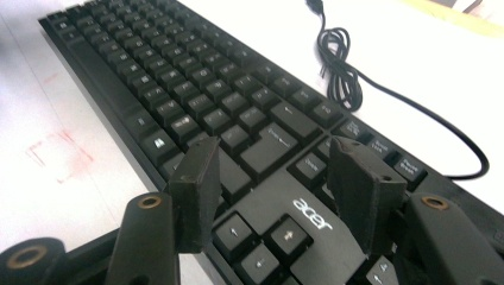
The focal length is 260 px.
- I'd like to know the width of the Shift key at (x=273, y=149).
[A] 4.0 centimeters
[B] 2.0 centimeters
[C] 0.9 centimeters
- B
- Need the closer of the space bar at (x=123, y=102) and the Shift key at (x=273, y=149) to the camera.
[A] the space bar
[B] the Shift key
- B
- What is the distance between the camera and the keyboard at (x=182, y=86)?
[A] 18.8 centimeters
[B] 26.5 centimeters
- A
